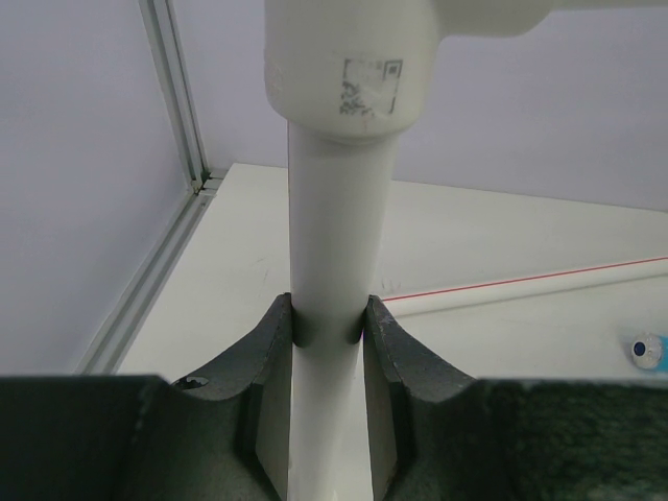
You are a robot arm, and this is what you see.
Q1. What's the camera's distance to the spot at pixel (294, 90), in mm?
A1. 71

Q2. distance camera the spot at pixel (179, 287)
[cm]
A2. 48.8

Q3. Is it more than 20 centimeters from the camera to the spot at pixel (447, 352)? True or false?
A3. True

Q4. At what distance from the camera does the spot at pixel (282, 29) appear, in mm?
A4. 68

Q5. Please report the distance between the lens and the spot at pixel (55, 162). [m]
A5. 0.400

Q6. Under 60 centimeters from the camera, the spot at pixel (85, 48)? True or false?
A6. True

